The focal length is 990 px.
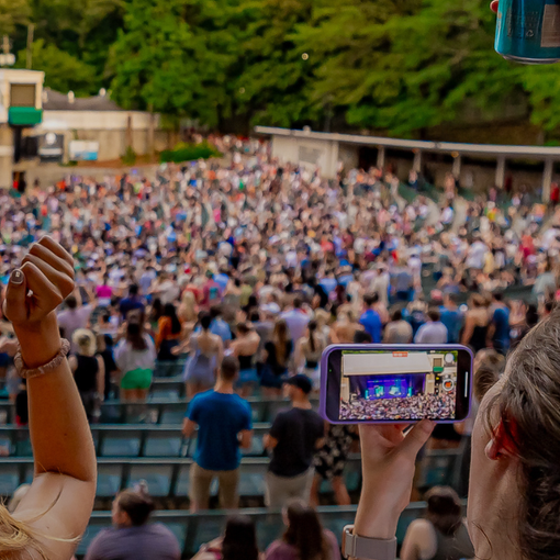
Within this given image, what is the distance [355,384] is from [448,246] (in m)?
18.0

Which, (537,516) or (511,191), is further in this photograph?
(511,191)

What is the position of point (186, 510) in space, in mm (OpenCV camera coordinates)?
(-654, 1583, 6898)

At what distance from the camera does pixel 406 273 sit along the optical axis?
47.8ft

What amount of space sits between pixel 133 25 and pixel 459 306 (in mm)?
40314

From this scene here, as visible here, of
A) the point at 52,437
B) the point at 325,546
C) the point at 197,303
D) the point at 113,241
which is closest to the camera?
the point at 52,437

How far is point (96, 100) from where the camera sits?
49.8m

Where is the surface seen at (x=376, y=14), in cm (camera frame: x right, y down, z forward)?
(384, -1064, 3951)

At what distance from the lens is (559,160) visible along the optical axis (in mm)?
32065

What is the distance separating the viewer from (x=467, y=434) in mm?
7429

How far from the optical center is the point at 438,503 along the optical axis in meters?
5.01

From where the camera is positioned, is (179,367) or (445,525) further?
(179,367)

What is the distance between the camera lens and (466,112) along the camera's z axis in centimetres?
4055

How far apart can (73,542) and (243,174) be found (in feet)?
103

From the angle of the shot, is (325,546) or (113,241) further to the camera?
(113,241)

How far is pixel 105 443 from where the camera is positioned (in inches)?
294

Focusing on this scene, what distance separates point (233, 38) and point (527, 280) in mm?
33300

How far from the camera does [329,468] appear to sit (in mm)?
6333

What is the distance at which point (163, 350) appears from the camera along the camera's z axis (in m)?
10.6

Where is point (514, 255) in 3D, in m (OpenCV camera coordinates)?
(4.21, -0.46, 18.28)

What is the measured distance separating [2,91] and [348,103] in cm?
1410

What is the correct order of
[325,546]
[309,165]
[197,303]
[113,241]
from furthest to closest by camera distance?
[309,165] → [113,241] → [197,303] → [325,546]

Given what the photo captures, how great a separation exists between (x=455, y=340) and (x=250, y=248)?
870 cm
